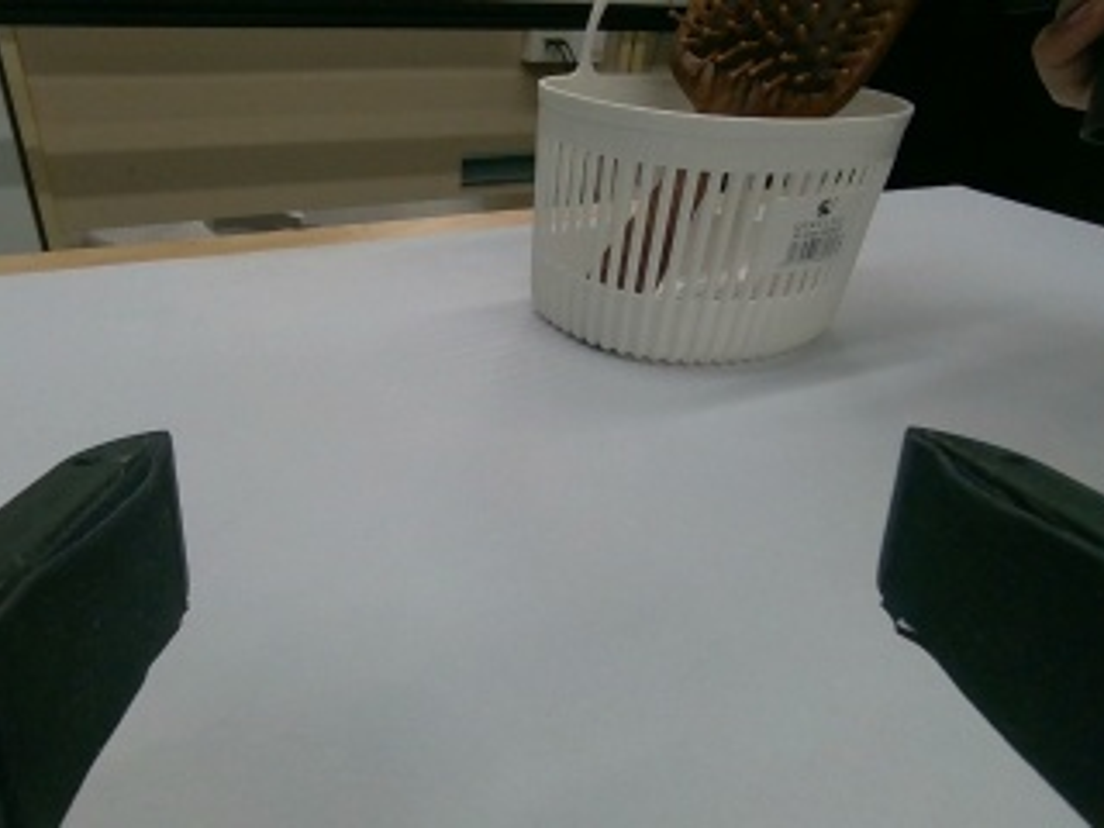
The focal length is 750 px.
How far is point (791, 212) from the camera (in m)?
0.281
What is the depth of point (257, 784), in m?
0.152
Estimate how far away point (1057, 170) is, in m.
0.900
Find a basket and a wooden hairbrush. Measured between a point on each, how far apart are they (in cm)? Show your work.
Basket: at (705, 212), depth ≈ 28.0 cm
Wooden hairbrush: at (774, 60), depth ≈ 30.1 cm
Difference in the image plane ≈ 7.7 cm
Depth difference = 30.1 − 28.0 = 2.1 cm
Total distance = √(difference in the image plane² + depth difference²) = √(7.7² + 2.1²) = 8.0 cm
